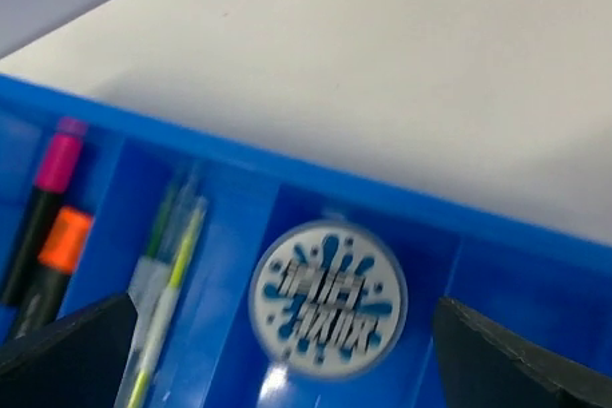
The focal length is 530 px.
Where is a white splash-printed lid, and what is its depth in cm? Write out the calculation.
Pixel: (326, 297)
Edges: (252, 284), (405, 315)
Apparent span = √((405 - 252)² + (315 - 284)²) = 156 px
Actual span ≈ 6.2 cm
Distance from the camera = focal length · actual span / apparent span = 530 · 6.2 / 156 = 21.1 cm
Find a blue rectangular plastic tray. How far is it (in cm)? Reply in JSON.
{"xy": [516, 286], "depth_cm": 25.8}
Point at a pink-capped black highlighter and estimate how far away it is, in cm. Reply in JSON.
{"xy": [60, 166], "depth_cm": 29.9}
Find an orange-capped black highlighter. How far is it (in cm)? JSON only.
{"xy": [60, 237], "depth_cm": 29.7}
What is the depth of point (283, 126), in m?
0.301
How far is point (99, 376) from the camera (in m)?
0.127
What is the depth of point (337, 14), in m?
0.304
